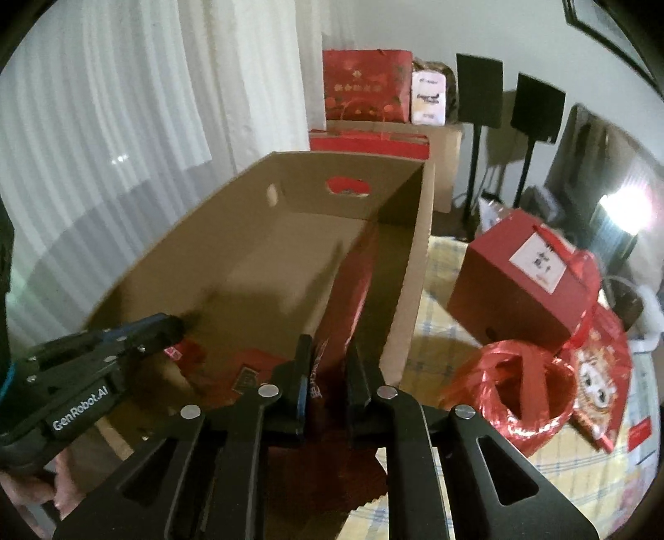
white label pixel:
(538, 262)
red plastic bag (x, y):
(523, 386)
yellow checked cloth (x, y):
(440, 316)
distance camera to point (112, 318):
17 centimeters
